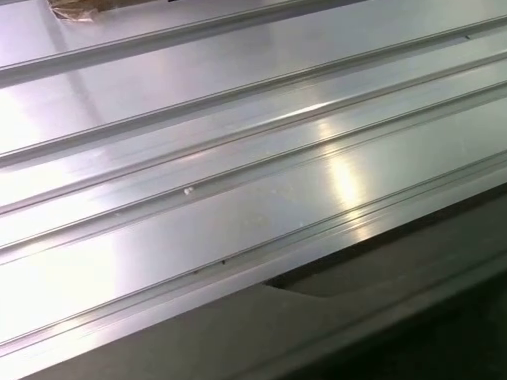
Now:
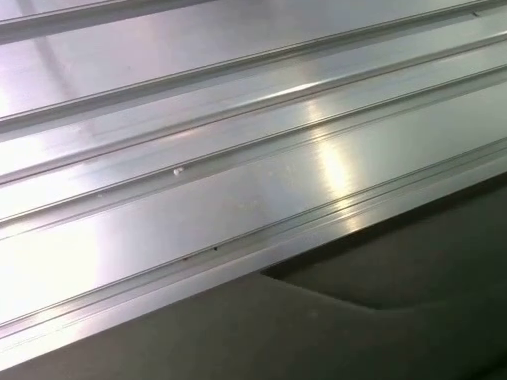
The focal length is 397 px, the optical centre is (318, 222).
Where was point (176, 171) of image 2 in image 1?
[187, 191]
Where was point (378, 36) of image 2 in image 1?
[379, 59]
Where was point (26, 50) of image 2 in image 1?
[59, 83]
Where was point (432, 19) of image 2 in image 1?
[431, 42]
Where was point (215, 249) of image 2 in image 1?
[223, 262]
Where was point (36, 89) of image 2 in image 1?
[63, 118]
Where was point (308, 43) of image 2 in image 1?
[312, 68]
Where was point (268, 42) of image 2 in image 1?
[274, 69]
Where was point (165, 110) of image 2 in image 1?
[179, 134]
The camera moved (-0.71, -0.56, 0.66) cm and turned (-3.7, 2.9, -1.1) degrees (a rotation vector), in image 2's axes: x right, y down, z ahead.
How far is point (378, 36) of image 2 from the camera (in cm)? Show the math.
Match in image 1: (379, 59)
Lens distortion: small
With the camera's turn undone = (379, 59) rotated by (3.7, -2.9, 1.1) degrees = (363, 30)
Parallax in x = 363 - 378 = -15 px
Pixels from centre = 363 - 318 = 45 px
Depth = (focal length * move right - pixels from centre * move ahead) / parallax = (397 * (-0.71) - 45 * 0.66) / (-15) = (-281.87 - 29.7) / (-15) = -311.57 / (-15) = 20.8 cm
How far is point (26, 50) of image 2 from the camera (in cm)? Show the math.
Match in image 1: (59, 83)
Lens distortion: small
With the camera's turn undone = (59, 83) rotated by (3.7, -2.9, 1.1) degrees = (25, 42)
Parallax in y = 42 - 50 = -8 px, too small to triangulate
Estimated depth: about 16.7 cm
